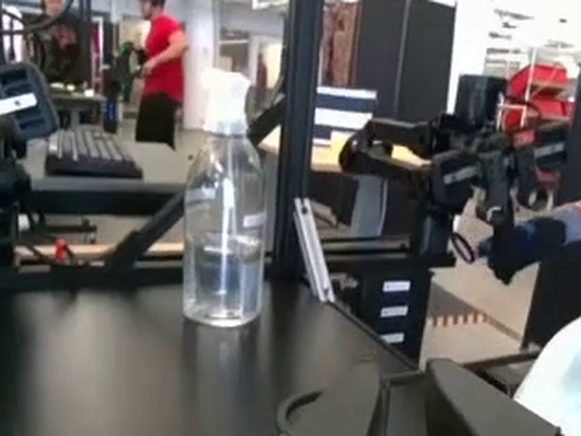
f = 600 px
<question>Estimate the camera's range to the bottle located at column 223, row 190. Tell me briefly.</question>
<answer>The bottle located at column 223, row 190 lies at roughly 60.1 cm from the camera.</answer>
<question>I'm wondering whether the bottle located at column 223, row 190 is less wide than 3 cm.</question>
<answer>no</answer>
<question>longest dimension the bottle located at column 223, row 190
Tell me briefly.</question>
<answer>The longest measurement of the bottle located at column 223, row 190 is around 25.6 cm.</answer>
